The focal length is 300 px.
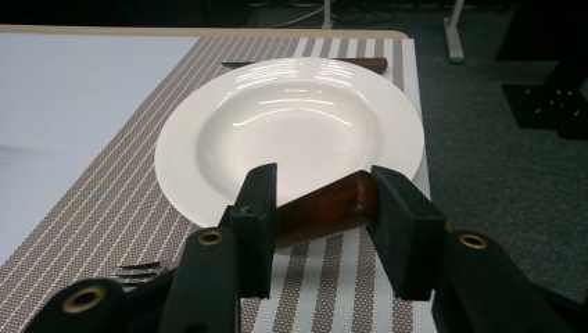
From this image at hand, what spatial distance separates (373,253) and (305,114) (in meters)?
0.15

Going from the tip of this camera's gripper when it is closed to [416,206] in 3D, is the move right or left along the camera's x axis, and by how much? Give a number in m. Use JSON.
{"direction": "right", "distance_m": 0.022}

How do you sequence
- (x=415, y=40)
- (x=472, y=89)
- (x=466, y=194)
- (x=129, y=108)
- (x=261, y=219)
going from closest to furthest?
1. (x=261, y=219)
2. (x=129, y=108)
3. (x=466, y=194)
4. (x=472, y=89)
5. (x=415, y=40)

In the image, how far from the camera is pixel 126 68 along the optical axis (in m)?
0.40

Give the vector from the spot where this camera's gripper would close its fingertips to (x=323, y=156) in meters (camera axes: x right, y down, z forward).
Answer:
(0.017, -0.015, 0.149)

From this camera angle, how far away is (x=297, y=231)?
0.361 feet

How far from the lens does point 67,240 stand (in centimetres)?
23.1

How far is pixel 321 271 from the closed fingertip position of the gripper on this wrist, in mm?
108

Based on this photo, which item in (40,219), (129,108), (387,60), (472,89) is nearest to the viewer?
(40,219)

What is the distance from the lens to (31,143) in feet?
1.03

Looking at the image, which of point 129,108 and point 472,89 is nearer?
point 129,108

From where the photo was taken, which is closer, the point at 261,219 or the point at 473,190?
the point at 261,219

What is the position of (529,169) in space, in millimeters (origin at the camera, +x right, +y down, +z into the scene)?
(963, 15, 1223)

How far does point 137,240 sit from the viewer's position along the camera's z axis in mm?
226

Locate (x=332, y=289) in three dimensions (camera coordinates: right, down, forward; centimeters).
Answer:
(2.4, 7.8, 19.1)

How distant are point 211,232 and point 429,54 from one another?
82.26 inches

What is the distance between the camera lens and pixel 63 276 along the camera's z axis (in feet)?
0.69

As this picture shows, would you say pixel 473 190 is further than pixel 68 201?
Yes

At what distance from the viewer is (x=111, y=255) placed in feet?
0.72

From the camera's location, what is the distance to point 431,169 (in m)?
1.26

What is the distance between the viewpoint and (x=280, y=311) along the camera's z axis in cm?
18.4

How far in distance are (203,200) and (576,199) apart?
1.45 meters

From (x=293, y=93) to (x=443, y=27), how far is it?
7.239 ft

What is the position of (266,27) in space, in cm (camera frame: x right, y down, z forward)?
(-17.8, -93.3, 201.5)

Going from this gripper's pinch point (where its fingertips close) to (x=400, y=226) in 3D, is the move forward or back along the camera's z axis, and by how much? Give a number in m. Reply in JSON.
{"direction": "back", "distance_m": 0.035}

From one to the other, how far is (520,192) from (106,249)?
4.535 feet

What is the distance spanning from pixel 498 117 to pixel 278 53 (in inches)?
56.89
